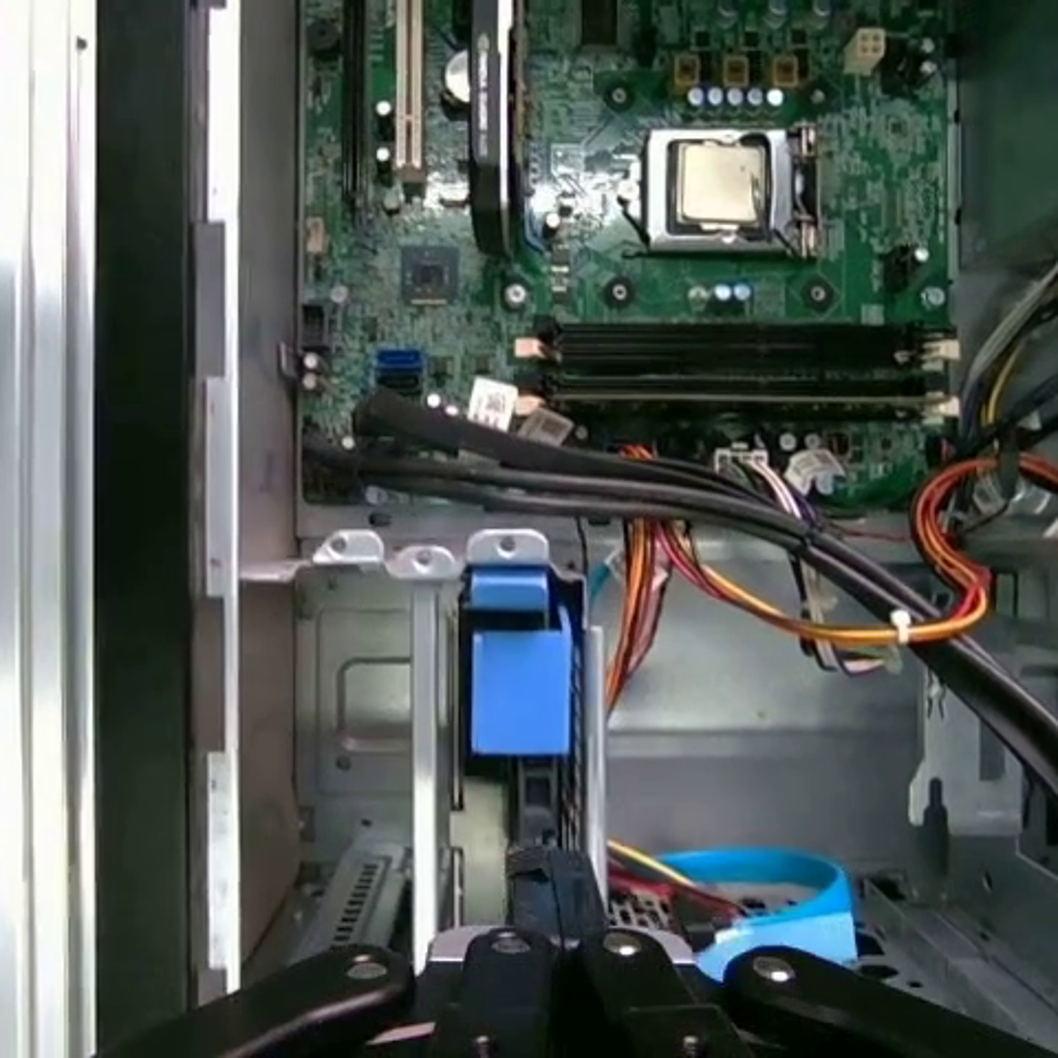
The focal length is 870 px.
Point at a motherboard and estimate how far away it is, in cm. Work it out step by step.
Pixel: (602, 221)
Edge pixels: (303, 253), (948, 253)
Size in the image = 948 − 303 = 645 px
Physical size ≈ 24.2 cm
Depth = focal length × physical size / size in the image = 870 × 24.2 / 645 = 32.6 cm
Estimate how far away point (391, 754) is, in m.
0.34
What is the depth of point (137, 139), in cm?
17.0
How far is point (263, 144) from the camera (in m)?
0.28
